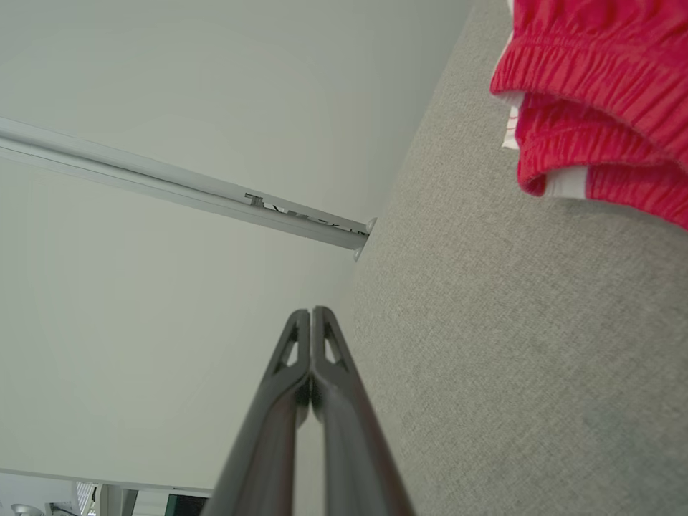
Can you tell me whether the point at column 638, row 401 or the point at column 151, row 210 is closer to the camera? The point at column 638, row 401
Checking: how far is the garment near column 643, row 108 from the point at column 107, row 54? 58.5 centimetres
Along the viewing direction, how far away is the point at column 638, row 474? 12.1 centimetres
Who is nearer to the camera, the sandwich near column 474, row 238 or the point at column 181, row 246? Can't see any sandwich
